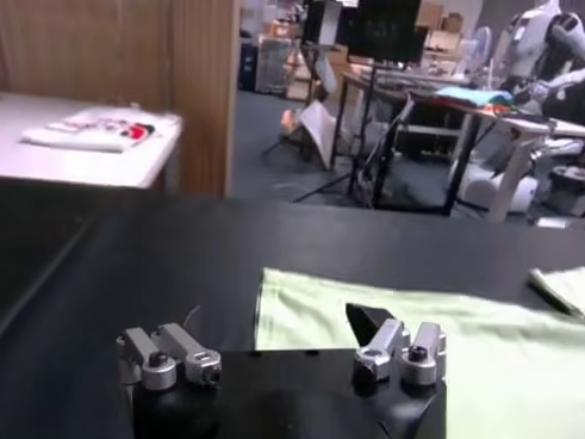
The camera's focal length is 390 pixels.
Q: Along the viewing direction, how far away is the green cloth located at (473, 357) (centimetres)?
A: 36.3
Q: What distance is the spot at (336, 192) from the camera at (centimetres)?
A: 284.9
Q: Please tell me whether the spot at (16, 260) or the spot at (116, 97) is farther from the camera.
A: spot at (116, 97)
